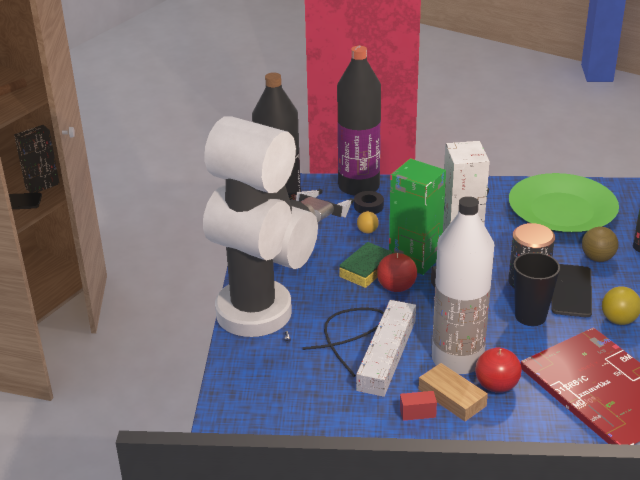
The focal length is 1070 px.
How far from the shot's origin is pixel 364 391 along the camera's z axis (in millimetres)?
1727

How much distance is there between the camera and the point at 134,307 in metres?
3.12

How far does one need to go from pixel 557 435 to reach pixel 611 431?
81 mm

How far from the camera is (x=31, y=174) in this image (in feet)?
9.84

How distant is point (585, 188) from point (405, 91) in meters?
1.25

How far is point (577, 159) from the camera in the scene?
376.3 cm

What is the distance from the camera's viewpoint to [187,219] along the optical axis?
137.74 inches

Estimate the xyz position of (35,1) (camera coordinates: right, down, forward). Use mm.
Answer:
(-656, -550, 2455)

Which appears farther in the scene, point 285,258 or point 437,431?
point 285,258

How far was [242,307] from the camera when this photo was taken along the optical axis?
1847 mm

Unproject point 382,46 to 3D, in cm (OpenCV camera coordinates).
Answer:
(19.2, -59.5, 327.8)

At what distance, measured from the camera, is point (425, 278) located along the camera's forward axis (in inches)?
77.87

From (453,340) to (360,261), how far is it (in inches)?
12.41

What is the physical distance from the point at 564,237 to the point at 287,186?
0.55 metres

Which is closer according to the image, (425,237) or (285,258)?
(285,258)

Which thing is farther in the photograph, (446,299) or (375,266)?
(375,266)

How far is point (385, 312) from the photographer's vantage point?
1.84 metres

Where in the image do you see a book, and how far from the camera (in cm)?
[593, 384], 171.2 cm
